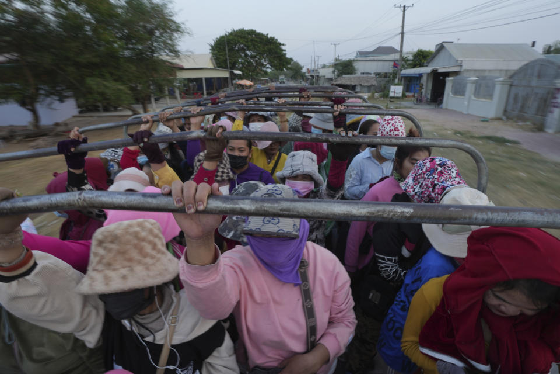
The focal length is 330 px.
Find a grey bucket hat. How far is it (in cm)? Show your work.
Position in the image: (273, 221)
Edges: (270, 235), (279, 184)
Apparent size = √((279 − 270)² + (235 − 184)²) = 52 px
Physical size ≈ 17.0 cm
Depth = focal length × physical size ÷ apparent size = 330 × 17.0 ÷ 52 = 107.9 cm
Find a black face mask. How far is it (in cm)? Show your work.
Position in the image: (126, 302)
Edges: (105, 306), (153, 298)
Apparent size = √((153 − 105)² + (306 − 298)²) = 49 px
Physical size ≈ 15.4 cm
Depth = focal length × physical size ÷ apparent size = 330 × 15.4 ÷ 49 = 103.7 cm
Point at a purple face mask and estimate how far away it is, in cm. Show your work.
Position in the image: (281, 253)
Edges: (252, 252), (303, 254)
Apparent size = √((303 − 252)² + (254 − 252)²) = 51 px
Physical size ≈ 17.2 cm
Depth = focal length × physical size ÷ apparent size = 330 × 17.2 ÷ 51 = 111.3 cm
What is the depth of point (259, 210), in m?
0.716
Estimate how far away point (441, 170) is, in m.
1.352
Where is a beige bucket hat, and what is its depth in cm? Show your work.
Position in the image: (455, 232)
Edges: (440, 252), (472, 188)
Apparent size = √((472 − 440)² + (252 − 188)²) = 72 px
Physical size ≈ 25.7 cm
Depth = focal length × physical size ÷ apparent size = 330 × 25.7 ÷ 72 = 117.8 cm
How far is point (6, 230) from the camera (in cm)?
89.6
